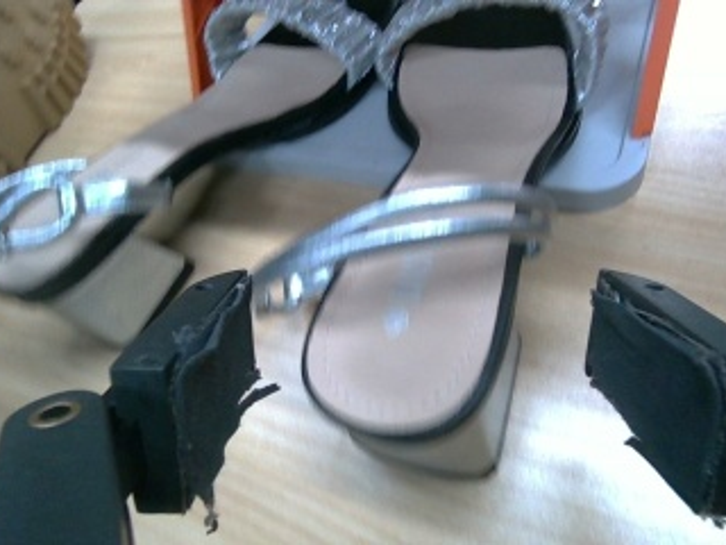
Please report the distance between the lens and the surface at (x=232, y=362). -> 8.2 cm
Could you work out the distance between the surface at (x=604, y=189) and the surface at (x=32, y=160)? -> 35.6 cm
Range to the surface at (x=250, y=257)? -> 23.1 cm
Check which of the surface at (x=359, y=309) and the surface at (x=604, y=189) is farther from the camera. -> the surface at (x=604, y=189)
Need depth of the surface at (x=289, y=51) from the camera. -> 27.1 cm
What's the distance from my viewpoint to the surface at (x=570, y=359)? -> 16.2 cm
